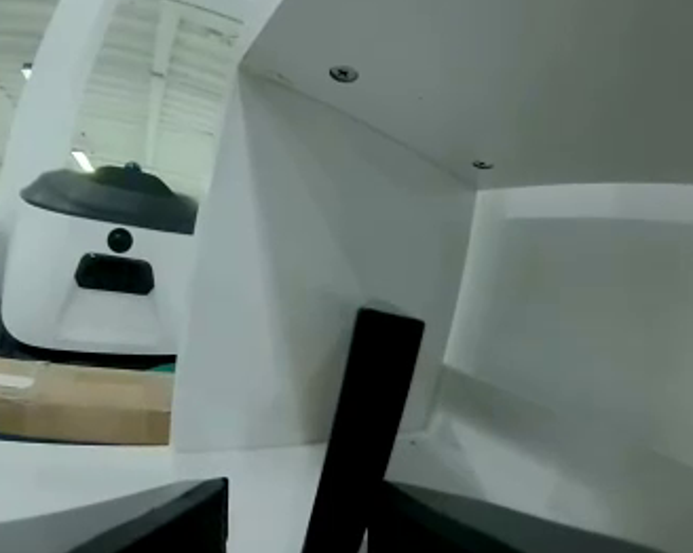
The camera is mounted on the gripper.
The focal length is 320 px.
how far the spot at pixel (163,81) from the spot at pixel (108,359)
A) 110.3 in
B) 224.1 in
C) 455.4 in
A
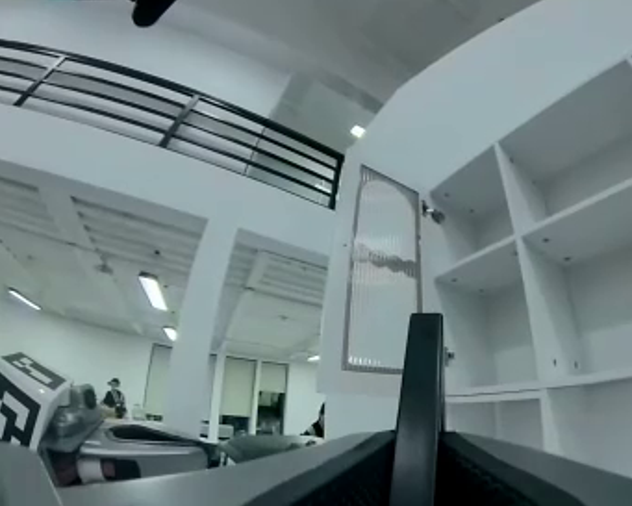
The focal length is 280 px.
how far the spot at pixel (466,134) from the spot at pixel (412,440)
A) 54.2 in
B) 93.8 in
A
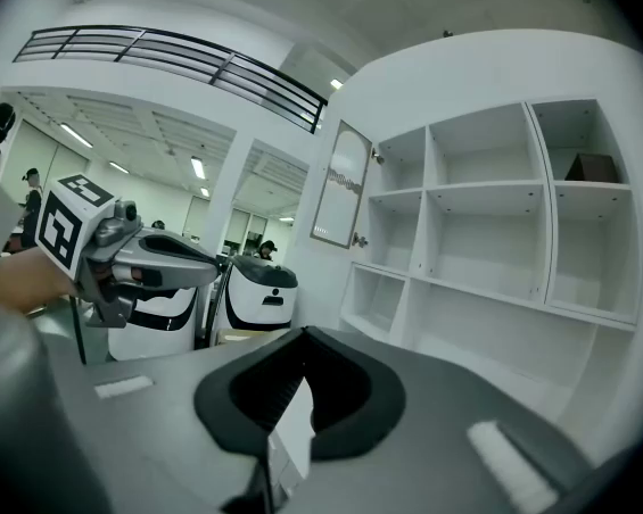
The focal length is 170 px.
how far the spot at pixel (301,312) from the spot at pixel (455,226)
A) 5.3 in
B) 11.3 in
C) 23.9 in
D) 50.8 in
D
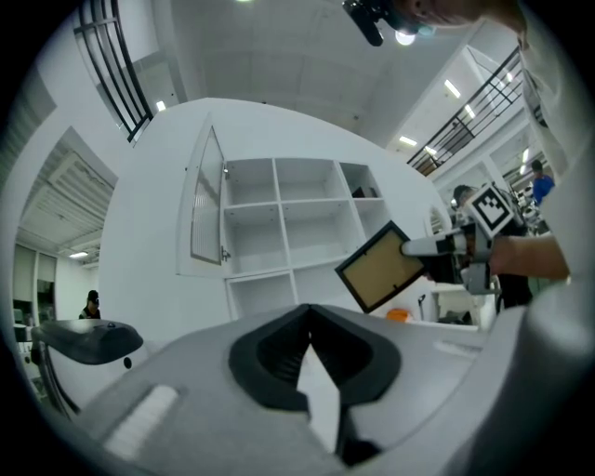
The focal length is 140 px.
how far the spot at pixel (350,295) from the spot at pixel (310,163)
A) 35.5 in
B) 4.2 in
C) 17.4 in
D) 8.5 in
A
